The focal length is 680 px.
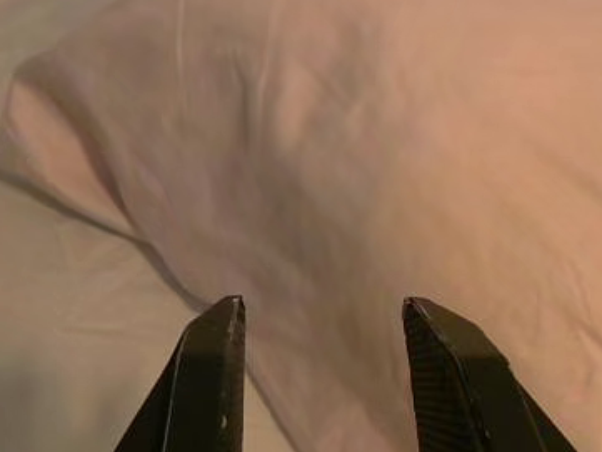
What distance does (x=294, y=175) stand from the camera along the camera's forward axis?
0.262 metres

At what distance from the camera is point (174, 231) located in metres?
0.319

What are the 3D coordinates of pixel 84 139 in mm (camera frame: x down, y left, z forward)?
(-47, 117, 358)

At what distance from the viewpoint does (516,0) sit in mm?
265

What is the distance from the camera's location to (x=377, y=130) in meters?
0.250

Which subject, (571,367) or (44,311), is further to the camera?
(44,311)

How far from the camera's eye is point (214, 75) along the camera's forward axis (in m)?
0.290

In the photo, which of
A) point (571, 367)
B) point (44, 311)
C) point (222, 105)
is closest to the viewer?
point (571, 367)

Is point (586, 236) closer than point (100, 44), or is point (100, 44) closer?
point (586, 236)

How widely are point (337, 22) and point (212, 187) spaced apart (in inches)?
3.39

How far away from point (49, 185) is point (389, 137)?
8.52 inches

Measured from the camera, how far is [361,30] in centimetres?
26.6

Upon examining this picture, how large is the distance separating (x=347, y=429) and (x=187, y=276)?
0.356 feet

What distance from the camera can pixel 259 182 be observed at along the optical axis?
10.73 inches

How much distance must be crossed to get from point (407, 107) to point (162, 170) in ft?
0.406

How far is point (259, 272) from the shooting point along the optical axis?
281mm

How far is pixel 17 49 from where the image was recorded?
481mm

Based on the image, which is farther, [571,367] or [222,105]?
[222,105]

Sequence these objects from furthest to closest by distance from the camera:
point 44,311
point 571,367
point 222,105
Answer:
1. point 44,311
2. point 222,105
3. point 571,367

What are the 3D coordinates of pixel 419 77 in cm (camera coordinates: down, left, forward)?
(-5.5, -4.4, 25.3)

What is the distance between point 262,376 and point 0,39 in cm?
34.5

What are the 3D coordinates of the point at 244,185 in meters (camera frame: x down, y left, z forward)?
(-0.017, 0.024, 0.279)

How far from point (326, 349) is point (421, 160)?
80 millimetres
